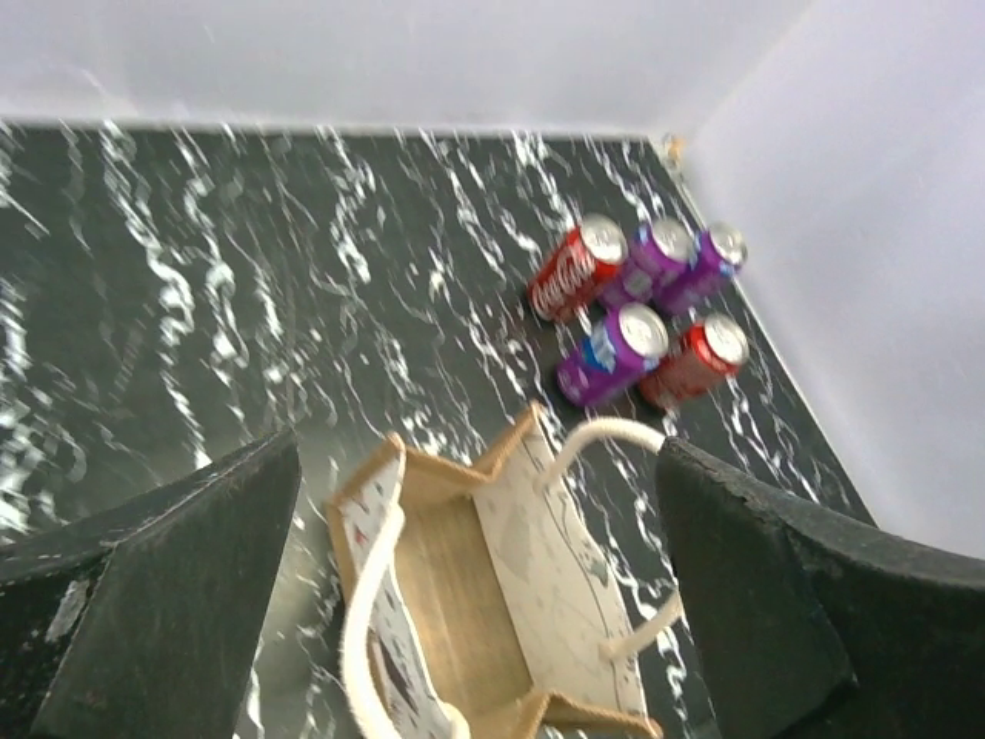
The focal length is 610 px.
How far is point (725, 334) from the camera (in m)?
0.60
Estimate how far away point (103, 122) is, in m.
0.57
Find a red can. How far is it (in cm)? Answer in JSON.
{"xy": [590, 257], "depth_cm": 58.4}
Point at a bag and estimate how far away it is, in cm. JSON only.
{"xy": [487, 615], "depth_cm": 49.6}
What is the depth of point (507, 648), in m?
0.49
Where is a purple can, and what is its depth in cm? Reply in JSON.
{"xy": [627, 342], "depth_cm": 54.5}
